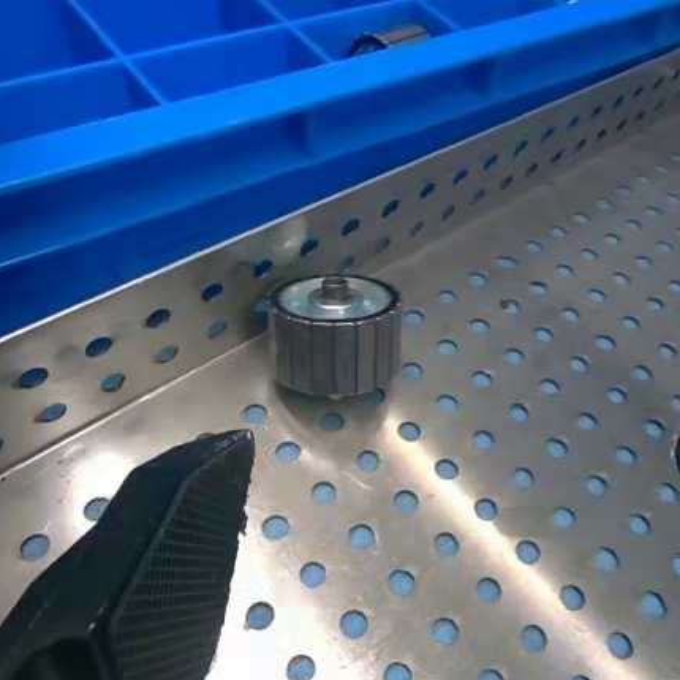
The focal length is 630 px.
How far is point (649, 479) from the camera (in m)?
0.194
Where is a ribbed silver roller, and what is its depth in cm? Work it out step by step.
Location: (347, 364)
Edge pixels: (271, 336), (399, 336)
Span in the image = 399 - 271 = 128 px
Physical span ≈ 3.6 cm
Depth = focal length × physical span / span in the image = 630 × 3.6 / 128 = 17.7 cm
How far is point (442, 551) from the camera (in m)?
0.172
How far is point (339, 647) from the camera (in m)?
0.153
